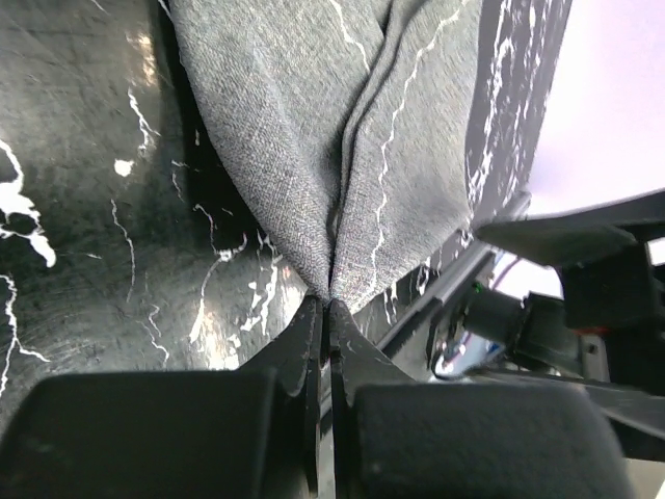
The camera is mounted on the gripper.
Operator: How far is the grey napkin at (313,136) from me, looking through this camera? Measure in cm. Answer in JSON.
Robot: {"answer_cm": 17.0}
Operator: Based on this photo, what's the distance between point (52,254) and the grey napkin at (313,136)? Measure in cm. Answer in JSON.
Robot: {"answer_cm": 10.3}
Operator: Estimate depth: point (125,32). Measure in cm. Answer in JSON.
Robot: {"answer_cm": 11.4}
